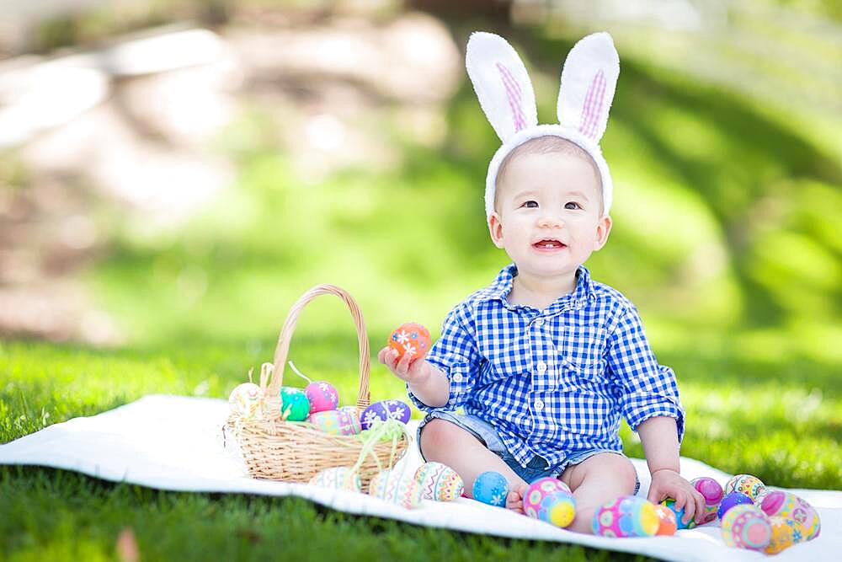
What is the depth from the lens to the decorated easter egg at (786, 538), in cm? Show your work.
Edge pixels: (764, 552), (802, 526)
True span across the line of sight: about 11.6 cm
Apparent span = sqrt((802 - 764)^2 + (552 - 526)^2) = 46 px
Focal length: about 950 px
Depth = focal length * true span / apparent span = 950 * 11.6 / 46 = 239.6 cm
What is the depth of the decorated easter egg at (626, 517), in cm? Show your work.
Edge pixels: (592, 518), (659, 518)
True span across the line of sight: about 16.5 cm
Apparent span = 659 - 592 = 67 px
Depth = focal length * true span / apparent span = 950 * 16.5 / 67 = 234.0 cm
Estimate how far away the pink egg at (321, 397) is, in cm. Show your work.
Edge pixels: (306, 397), (339, 397)
True span across the line of sight: about 9.8 cm
Apparent span = 339 - 306 = 33 px
Depth = focal length * true span / apparent span = 950 * 9.8 / 33 = 282.1 cm
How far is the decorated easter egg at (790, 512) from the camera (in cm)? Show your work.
Edge pixels: (763, 494), (819, 534)
True span across the line of sight: about 17.7 cm
Apparent span = sqrt((819 - 763)^2 + (534 - 494)^2) = 69 px
Depth = focal length * true span / apparent span = 950 * 17.7 / 69 = 243.7 cm
